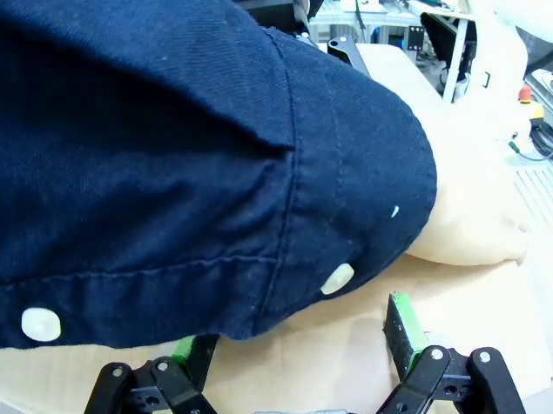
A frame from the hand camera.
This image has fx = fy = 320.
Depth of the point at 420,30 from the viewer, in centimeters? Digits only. 129.4
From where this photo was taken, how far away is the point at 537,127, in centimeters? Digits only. 59.9
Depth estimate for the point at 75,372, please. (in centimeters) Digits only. 22.5
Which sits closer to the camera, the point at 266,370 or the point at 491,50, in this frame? point at 266,370
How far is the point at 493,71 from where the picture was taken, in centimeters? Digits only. 45.5
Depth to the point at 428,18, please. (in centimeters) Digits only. 161.7
